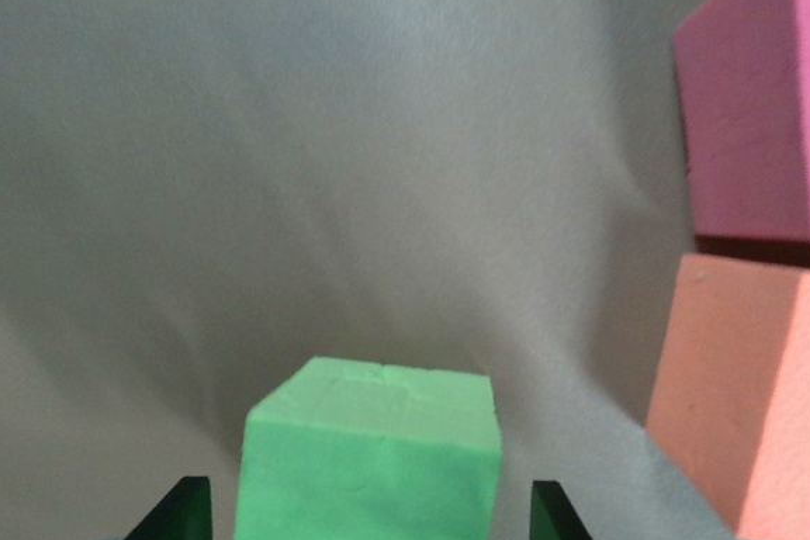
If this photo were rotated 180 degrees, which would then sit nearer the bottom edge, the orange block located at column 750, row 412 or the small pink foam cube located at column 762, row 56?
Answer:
The small pink foam cube
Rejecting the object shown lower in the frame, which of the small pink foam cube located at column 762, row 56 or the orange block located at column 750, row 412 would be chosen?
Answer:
The small pink foam cube
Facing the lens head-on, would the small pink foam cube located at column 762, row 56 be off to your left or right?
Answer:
Left
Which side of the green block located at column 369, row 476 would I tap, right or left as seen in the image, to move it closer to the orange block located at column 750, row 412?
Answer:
Left
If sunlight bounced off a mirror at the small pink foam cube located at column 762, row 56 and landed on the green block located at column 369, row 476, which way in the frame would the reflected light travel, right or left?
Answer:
Left
